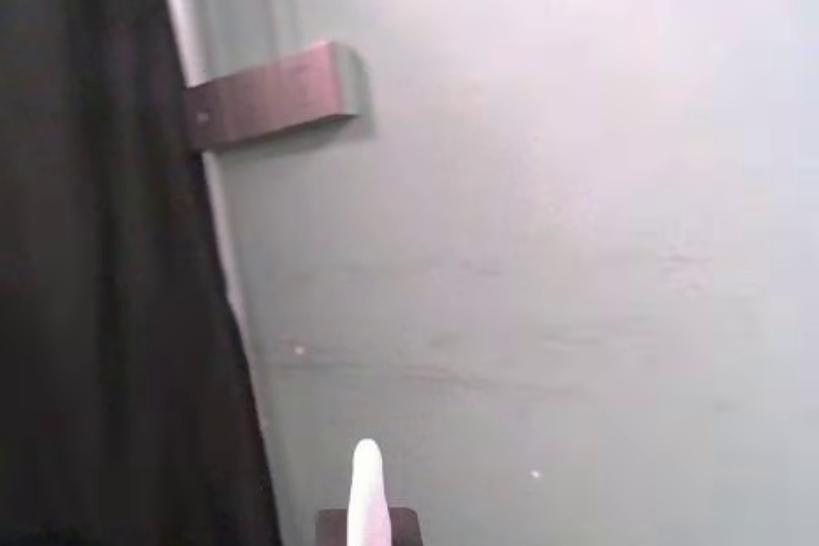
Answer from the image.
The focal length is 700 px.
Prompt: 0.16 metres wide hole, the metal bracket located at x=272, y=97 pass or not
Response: yes

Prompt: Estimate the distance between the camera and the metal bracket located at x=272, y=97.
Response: about 0.889 metres

